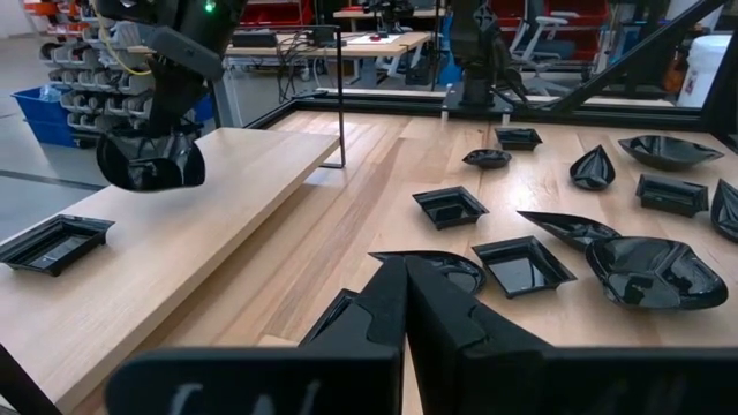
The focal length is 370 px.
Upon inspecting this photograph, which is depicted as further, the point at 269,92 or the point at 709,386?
the point at 269,92

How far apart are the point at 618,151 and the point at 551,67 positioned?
3653mm

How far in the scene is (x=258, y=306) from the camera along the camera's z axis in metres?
0.306

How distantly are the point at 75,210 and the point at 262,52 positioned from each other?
1.964m

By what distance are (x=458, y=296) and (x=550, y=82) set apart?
392.9 centimetres

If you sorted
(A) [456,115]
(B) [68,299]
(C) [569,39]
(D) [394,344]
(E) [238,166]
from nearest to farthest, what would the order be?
(D) [394,344]
(B) [68,299]
(E) [238,166]
(A) [456,115]
(C) [569,39]

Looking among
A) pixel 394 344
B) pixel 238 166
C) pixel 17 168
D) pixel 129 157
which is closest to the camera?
pixel 394 344

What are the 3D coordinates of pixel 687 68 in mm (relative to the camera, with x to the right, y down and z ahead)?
(2449, -1106, 2867)

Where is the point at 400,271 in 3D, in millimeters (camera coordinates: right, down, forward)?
(7, 15, 93)

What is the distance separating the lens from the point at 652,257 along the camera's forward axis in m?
0.287

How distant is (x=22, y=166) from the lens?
2.724m

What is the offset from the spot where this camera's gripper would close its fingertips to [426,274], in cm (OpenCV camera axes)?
(0.3, -0.4, -1.9)

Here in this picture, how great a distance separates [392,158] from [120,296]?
0.383 m

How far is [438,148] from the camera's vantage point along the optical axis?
57.3 cm

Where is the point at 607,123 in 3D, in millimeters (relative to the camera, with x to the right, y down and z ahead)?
(397, -148, 626)

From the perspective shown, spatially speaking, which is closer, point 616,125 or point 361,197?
point 361,197

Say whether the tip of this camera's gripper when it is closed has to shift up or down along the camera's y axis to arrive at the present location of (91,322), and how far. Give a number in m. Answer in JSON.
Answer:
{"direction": "down", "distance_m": 0.052}

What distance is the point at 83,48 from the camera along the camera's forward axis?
2.515 meters

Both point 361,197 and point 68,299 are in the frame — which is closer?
point 68,299

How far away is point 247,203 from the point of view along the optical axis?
361 millimetres

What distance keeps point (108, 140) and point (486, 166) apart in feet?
1.419

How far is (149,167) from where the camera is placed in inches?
14.02

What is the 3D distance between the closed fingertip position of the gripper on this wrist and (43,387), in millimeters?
218

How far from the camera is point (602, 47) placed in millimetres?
3485

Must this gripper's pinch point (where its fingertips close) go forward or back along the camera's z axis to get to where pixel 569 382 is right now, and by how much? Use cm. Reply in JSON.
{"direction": "back", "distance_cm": 7.5}

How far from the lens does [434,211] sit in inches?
15.87

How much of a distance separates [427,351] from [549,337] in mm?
230
